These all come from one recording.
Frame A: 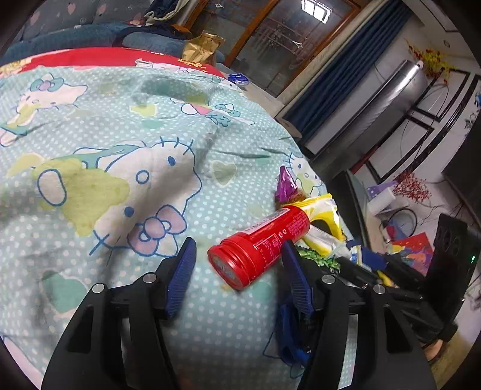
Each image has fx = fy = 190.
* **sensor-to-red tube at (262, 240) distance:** 12.1 centimetres
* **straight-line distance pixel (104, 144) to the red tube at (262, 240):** 13.3 centimetres
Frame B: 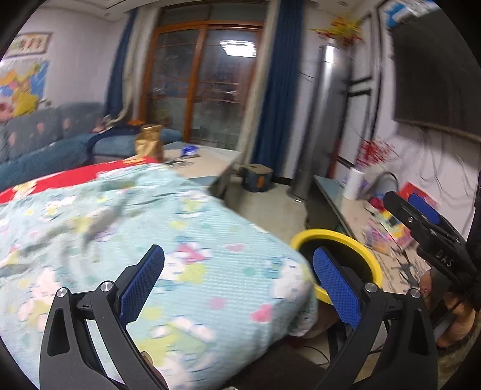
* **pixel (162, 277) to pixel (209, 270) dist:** 6.9 centimetres
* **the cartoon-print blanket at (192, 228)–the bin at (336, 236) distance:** 41.1 centimetres
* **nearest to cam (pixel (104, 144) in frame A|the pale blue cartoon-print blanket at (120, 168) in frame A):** The pale blue cartoon-print blanket at (120, 168) in frame A
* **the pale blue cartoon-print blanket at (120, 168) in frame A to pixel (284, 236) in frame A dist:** 11.9 centimetres
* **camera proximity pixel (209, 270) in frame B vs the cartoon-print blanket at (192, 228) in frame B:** Pixel (209, 270) in frame B
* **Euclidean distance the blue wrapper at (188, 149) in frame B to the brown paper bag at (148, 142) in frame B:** 38.9 centimetres
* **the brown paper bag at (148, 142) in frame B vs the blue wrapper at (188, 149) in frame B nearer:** The brown paper bag
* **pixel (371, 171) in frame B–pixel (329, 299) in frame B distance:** 115.3 centimetres
